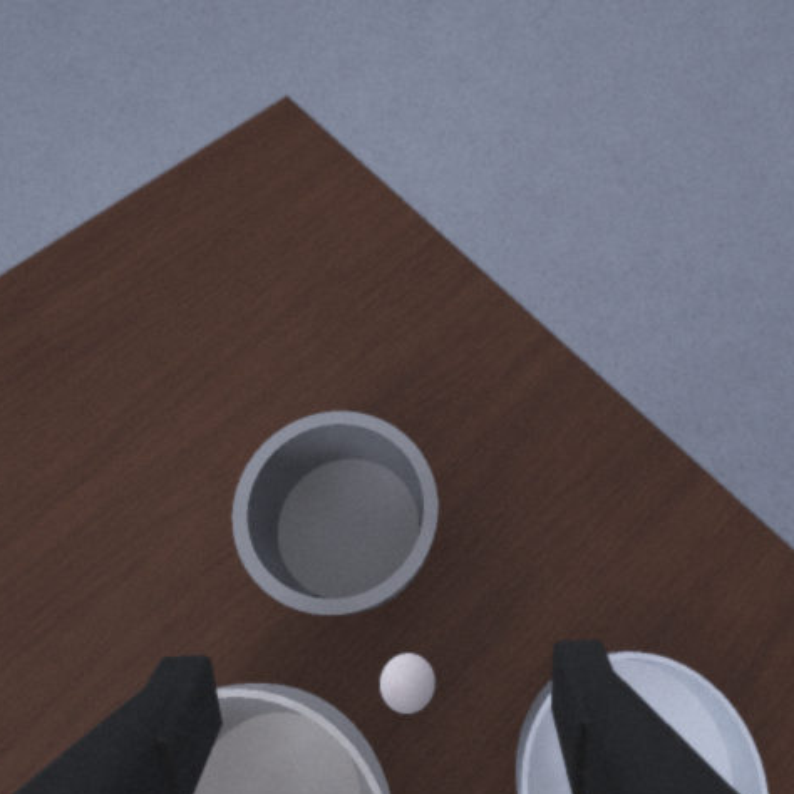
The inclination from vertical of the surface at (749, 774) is 3°.
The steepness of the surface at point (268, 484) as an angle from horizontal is 89°.
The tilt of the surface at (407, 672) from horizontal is 0°.
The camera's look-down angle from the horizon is 69°.
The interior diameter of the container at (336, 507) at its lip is 5.7cm.
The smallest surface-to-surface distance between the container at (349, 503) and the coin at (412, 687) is 1.9cm.
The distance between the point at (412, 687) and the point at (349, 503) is 7.3cm.
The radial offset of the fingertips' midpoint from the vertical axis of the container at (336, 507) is 5.2cm.
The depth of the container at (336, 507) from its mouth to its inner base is 4.4cm.
